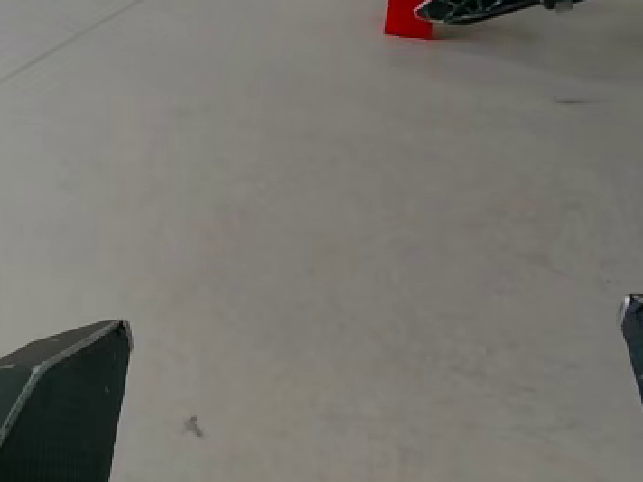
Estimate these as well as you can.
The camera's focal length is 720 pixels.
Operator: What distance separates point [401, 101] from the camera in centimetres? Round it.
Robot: 39 cm or so.
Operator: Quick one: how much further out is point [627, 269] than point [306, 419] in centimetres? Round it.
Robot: I'd say 7 cm.
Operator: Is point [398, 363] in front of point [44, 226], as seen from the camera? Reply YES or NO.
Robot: YES
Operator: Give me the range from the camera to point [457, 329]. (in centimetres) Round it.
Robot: 26 cm.
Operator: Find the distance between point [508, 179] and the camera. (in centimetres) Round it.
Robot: 34 cm from the camera.
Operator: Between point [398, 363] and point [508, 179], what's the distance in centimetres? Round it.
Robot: It's about 13 cm.
